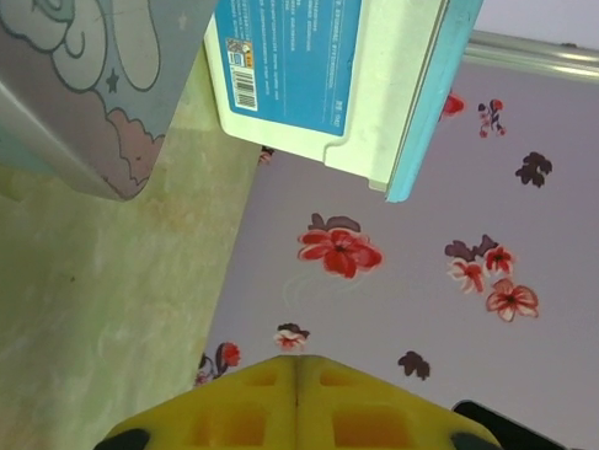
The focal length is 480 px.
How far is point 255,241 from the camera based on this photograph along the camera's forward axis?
0.690m

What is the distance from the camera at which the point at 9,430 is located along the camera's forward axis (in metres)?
0.232

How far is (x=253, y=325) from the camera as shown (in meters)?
0.658

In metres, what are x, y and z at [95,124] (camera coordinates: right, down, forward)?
(-0.049, -0.024, 0.114)

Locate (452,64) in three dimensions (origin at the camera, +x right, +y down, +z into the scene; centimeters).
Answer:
(9.2, -9.6, 28.6)

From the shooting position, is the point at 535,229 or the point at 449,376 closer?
the point at 449,376

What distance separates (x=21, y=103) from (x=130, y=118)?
42 millimetres

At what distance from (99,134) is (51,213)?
130 millimetres

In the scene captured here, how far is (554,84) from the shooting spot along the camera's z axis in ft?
2.449

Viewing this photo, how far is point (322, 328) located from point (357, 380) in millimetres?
587

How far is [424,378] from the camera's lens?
0.635 meters

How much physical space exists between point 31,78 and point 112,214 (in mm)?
206

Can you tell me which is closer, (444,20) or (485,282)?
(444,20)

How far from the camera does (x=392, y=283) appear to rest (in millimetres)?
670

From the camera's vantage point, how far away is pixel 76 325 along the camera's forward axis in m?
0.273

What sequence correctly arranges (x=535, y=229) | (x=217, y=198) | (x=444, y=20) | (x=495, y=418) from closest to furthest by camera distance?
(x=495, y=418) → (x=444, y=20) → (x=217, y=198) → (x=535, y=229)

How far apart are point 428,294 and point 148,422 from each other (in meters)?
0.633

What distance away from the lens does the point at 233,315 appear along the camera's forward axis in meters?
0.662

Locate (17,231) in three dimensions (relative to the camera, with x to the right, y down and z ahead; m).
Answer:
(-0.122, 0.003, 0.205)

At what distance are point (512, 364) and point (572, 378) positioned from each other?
7.6cm

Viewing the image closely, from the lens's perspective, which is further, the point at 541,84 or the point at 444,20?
the point at 541,84

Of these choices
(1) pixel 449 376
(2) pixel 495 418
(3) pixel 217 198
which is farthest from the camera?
(1) pixel 449 376

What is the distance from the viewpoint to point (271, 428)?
6.6cm
